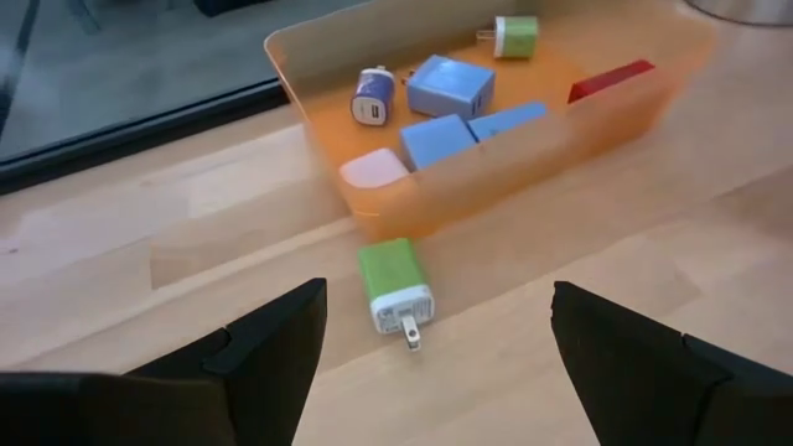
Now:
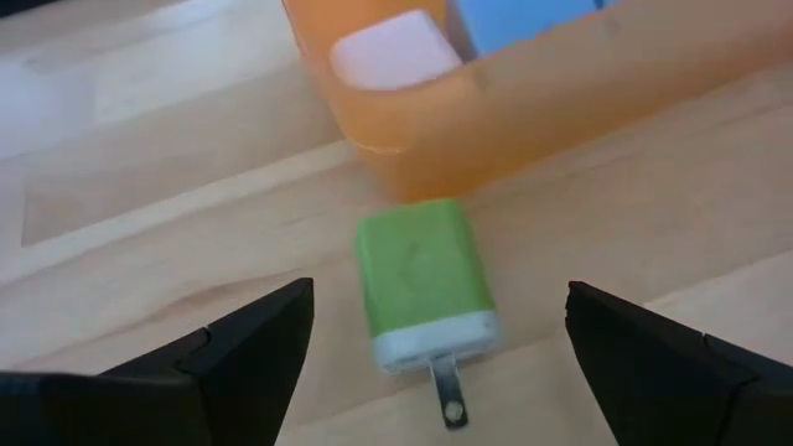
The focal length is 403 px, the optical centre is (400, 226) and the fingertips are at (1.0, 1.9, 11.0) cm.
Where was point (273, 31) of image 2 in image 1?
[292, 160]
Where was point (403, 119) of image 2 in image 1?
[379, 201]
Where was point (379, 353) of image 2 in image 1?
[372, 311]
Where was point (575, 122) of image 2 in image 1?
[468, 200]
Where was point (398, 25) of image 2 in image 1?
[375, 156]
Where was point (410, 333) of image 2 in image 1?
[387, 297]
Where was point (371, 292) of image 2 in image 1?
[365, 282]
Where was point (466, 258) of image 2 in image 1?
[414, 263]
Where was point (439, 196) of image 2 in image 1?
[400, 237]
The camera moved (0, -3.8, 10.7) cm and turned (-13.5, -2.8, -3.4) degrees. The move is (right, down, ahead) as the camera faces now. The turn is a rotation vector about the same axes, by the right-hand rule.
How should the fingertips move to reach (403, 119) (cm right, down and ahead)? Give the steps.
Match in image 1: (379, 201)
Lens distortion: small, but there's too little parallax to triangulate reliably
Estimated depth ≈ 9.5 cm
Right of the camera = (x − centre x) × depth / focal length = (403 − 400) × 9.5 / 403 = 0.1 cm
Down from the camera = (y − centre y) × depth / focal length = (119 − 226) × 9.5 / 403 = -2.5 cm
Offset = (right, down, depth) − fingertips = (0.1, -2.5, 9.5) − (1.0, 1.9, 11.0) = (-0.9, -4.4, -1.5) cm
If I closed now, would that point be between the fingertips? no
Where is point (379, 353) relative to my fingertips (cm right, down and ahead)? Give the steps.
Match in image 1: (372, 311)
Lens distortion: small
Without the rotation = (372, 311) rotated by (13.5, 2.8, 3.4) degrees = (390, 214)
Shift in y = 214 − 353 = -139 px
Pixels from centre = 214 − 226 = -12 px
Depth = (focal length × move down − pixels from centre × move ahead) / shift = (403 × (-3.8) − (-12) × 10.7) / (-139) = (-1531.4 − (-128.4)) / (-139) = -1403 / (-139) = 10.1 cm
Right of the camera = (x − centre x) × depth / focal length = (379 − 400) × 10.1 / 403 = -0.5 cm
Down from the camera = (y − centre y) × depth / focal length = (353 − 226) × 10.1 / 403 = 3.2 cm
Offset = (right, down, depth) − fingertips = (-0.5, 3.2, 10.1) − (1.0, 1.9, 11.0) = (-1.5, 1.3, -0.9) cm
If I closed now, would that point be between the fingertips? yes
